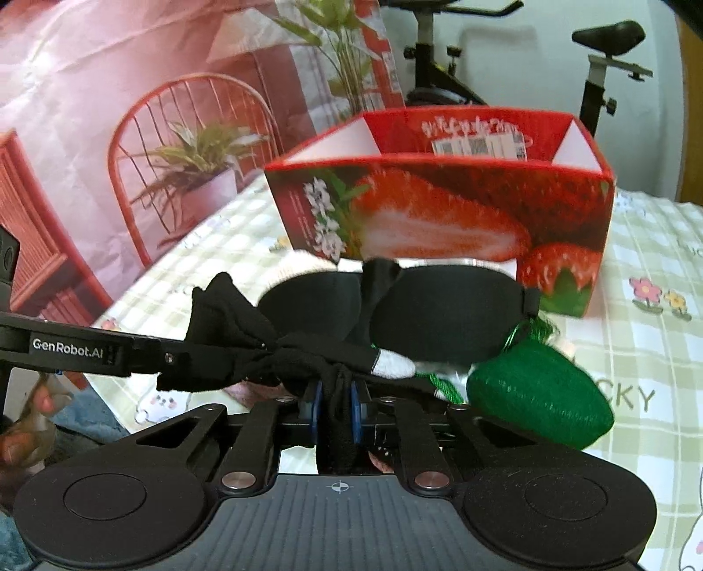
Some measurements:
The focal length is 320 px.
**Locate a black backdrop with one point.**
Not in view

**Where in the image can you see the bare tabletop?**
Bare tabletop not found

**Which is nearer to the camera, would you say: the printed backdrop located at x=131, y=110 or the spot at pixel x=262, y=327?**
The spot at pixel x=262, y=327

